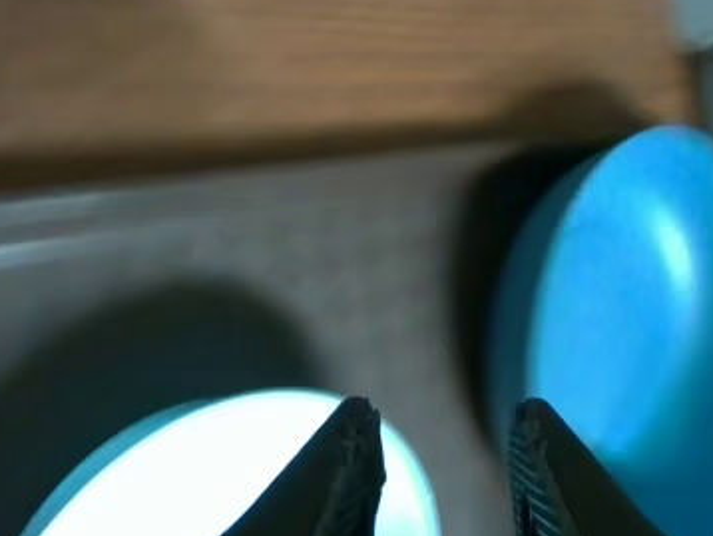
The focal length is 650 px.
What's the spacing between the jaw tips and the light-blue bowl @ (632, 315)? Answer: about 11 in
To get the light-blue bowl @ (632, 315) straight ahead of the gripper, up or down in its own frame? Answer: down
